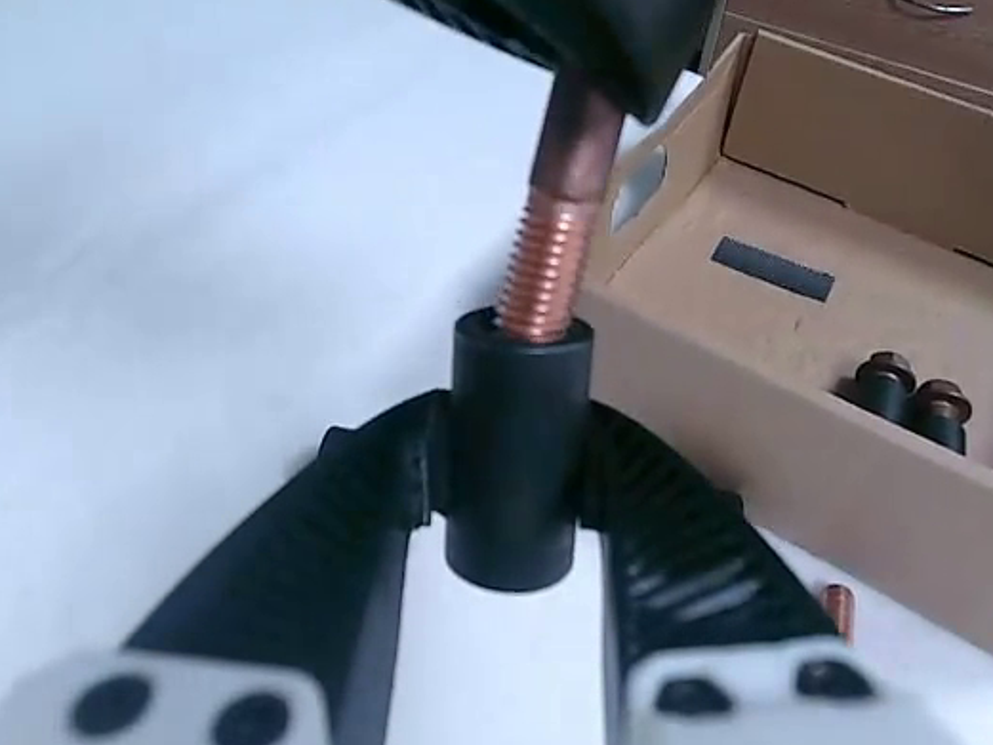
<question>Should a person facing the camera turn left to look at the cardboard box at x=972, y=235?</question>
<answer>yes</answer>
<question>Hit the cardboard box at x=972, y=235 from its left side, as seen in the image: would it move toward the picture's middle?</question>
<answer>no</answer>
